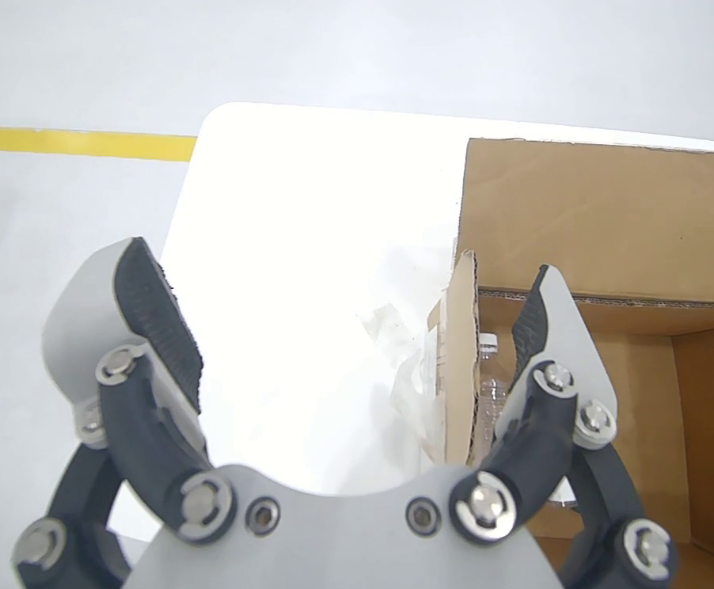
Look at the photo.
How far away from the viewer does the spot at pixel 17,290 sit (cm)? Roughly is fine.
About 113 cm.
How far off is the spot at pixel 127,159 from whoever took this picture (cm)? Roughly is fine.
Depth: 121 cm.
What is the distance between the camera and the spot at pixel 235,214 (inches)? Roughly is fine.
About 20 in from the camera.
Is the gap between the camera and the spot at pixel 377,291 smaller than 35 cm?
No
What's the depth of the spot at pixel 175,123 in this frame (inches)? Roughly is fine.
It's roughly 48 in from the lens.
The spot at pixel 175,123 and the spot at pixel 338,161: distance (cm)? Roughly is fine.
Somewhere around 102 cm.
